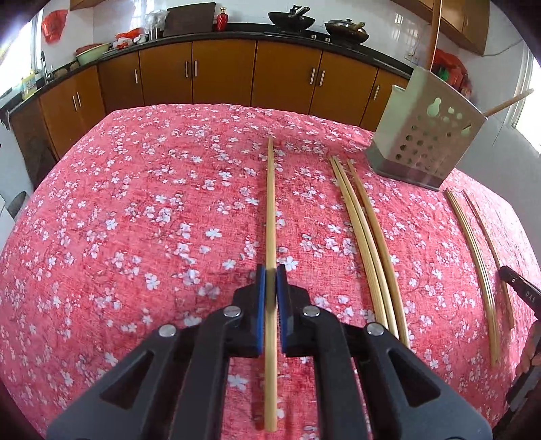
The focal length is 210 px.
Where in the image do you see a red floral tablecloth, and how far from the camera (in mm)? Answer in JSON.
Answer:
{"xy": [135, 220], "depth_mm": 139}

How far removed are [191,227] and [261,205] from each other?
0.058 meters

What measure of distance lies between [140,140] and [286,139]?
18.5 centimetres

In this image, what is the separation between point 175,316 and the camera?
103 mm

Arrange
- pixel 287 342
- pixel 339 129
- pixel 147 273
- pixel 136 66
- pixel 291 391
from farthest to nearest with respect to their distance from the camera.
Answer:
pixel 136 66 → pixel 339 129 → pixel 147 273 → pixel 291 391 → pixel 287 342

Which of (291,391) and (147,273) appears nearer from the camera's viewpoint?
(291,391)

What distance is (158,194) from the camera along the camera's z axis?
0.519 ft

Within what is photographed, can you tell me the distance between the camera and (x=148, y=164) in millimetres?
182

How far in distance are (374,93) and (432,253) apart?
132.4 centimetres

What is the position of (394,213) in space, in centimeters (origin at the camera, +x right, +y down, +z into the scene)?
(12.7, -0.8, 18.5)

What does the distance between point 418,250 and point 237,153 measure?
204 mm

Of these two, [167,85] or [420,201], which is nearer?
[420,201]

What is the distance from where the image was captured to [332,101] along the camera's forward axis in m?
1.115

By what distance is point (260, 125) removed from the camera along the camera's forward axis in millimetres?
254

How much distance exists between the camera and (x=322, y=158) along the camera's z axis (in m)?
0.221

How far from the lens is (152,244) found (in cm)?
13.0

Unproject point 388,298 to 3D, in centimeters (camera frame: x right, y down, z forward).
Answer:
(8.2, 5.3, 12.0)

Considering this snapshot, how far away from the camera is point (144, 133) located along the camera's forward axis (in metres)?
0.220
